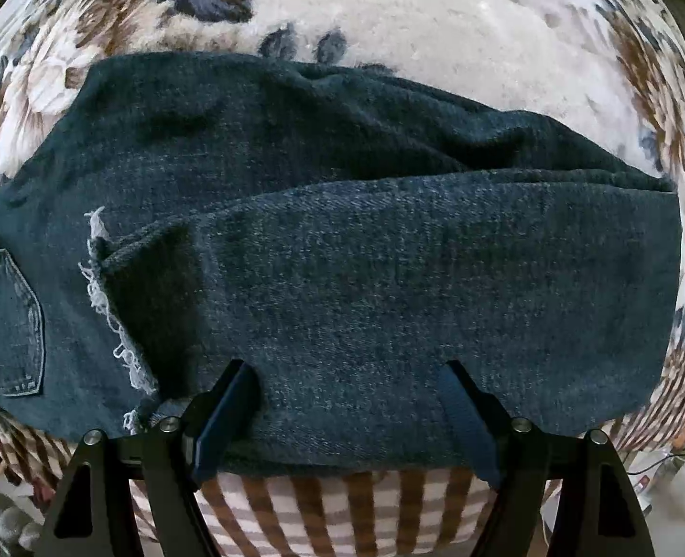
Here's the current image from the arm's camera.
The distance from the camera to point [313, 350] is 113 millimeters.
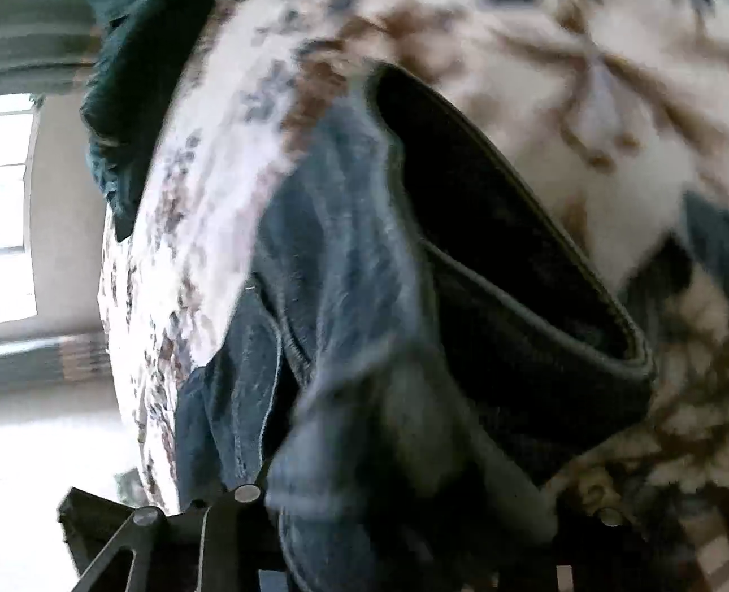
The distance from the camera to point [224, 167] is 340 millimeters.
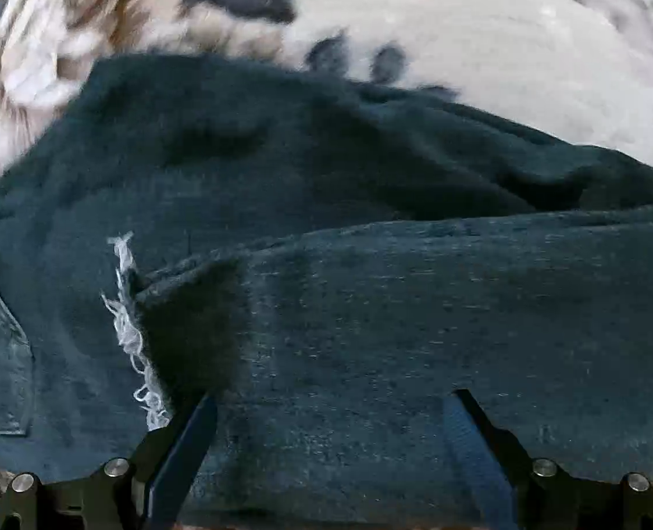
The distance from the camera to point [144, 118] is 292 millimeters.
